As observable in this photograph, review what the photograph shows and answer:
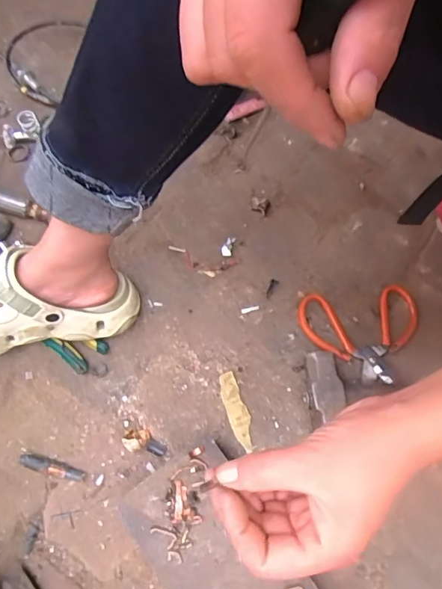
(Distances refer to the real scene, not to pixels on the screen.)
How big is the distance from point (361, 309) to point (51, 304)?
40.7 centimetres

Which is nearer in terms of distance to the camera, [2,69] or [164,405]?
[164,405]

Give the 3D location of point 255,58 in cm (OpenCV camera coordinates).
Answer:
(1.0, -7.0, 13.4)

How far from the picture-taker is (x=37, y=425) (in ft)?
1.807

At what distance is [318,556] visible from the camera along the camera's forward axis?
0.813ft

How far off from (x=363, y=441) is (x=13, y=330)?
16.12 inches

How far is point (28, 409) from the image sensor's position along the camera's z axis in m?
0.557

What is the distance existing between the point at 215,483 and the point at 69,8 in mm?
870

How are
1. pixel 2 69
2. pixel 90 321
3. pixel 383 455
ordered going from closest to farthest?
pixel 383 455
pixel 90 321
pixel 2 69

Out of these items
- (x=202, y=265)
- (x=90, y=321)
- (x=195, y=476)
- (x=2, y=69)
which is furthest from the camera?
(x=2, y=69)

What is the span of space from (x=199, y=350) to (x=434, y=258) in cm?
37.4

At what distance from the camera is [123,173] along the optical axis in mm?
393

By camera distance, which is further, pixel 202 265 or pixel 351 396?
pixel 202 265

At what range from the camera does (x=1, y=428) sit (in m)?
0.541

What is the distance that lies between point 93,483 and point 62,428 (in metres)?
0.074

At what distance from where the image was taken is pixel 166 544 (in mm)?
460

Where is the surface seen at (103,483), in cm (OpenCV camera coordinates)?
(-13.2, 21.2, 53.1)

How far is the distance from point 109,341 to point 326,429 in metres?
0.377

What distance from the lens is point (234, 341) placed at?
61.0cm

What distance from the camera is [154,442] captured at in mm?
551

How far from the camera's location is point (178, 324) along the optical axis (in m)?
0.611

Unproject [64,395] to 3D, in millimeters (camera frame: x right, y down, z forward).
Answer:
(-189, 122, 567)

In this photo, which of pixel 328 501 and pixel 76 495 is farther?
pixel 76 495
